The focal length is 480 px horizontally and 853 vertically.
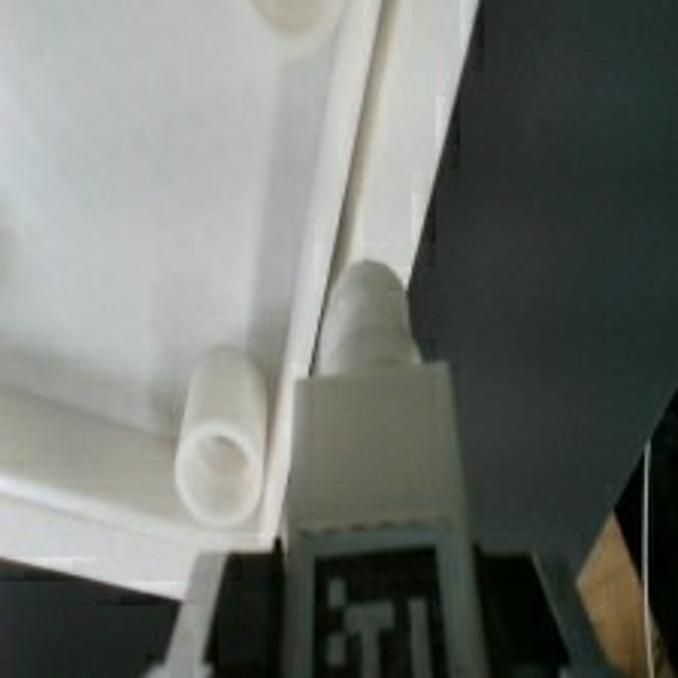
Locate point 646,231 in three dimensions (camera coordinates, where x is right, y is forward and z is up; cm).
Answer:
(12.1, 19.2, 2.3)

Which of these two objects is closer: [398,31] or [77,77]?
[398,31]

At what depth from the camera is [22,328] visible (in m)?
0.184

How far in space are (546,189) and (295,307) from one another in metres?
0.099

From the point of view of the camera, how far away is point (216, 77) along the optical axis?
158 millimetres

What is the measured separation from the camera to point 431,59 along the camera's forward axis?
5.28 inches

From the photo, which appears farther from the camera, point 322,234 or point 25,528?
point 25,528

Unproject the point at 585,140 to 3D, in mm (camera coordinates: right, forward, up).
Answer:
(89, 177, 40)

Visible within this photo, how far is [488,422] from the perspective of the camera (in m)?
0.222

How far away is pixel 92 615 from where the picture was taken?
0.249 meters

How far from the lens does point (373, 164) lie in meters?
0.144

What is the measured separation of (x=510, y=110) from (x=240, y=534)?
141 millimetres

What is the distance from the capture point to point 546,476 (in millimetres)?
236

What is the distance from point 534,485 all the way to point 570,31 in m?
0.127

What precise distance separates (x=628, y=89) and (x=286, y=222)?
12.6cm

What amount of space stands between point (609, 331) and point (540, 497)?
0.198ft

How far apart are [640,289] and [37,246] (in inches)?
9.33

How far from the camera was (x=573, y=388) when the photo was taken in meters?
0.218

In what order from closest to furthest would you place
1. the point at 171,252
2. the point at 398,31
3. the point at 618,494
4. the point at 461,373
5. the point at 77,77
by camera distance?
the point at 398,31
the point at 77,77
the point at 171,252
the point at 461,373
the point at 618,494

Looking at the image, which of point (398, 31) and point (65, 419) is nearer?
point (398, 31)

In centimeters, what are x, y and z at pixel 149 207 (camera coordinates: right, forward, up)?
(-6.9, 17.1, 2.5)

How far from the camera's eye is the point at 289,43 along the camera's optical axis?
5.13 inches

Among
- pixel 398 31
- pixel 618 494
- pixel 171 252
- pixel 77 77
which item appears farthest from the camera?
pixel 618 494
